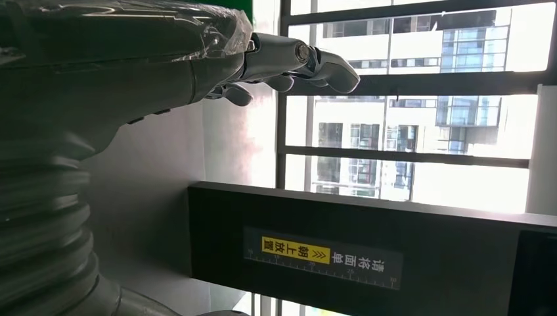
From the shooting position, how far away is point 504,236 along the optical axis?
27.6cm

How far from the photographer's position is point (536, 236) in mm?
267

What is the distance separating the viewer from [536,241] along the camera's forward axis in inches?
10.53

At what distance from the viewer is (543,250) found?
0.873 ft

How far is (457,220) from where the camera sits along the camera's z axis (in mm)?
291
